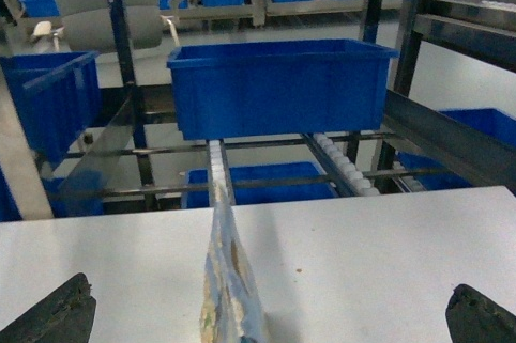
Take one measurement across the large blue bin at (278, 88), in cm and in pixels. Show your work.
Physical size ≈ 44.9 cm
Edges: (173, 94), (386, 82)
Size in pixels = √((386 - 173)² + (94 - 82)²) = 213 px
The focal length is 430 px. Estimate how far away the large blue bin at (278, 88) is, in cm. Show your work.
Distance from the camera = focal length × physical size / size in pixels = 430 × 44.9 / 213 = 90.6 cm
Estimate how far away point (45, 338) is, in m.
0.080
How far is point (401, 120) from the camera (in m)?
0.994
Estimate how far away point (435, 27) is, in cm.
100.7
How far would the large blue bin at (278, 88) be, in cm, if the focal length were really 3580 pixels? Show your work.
Distance from the camera = focal length × physical size / size in pixels = 3580 × 44.9 / 213 = 754.7 cm
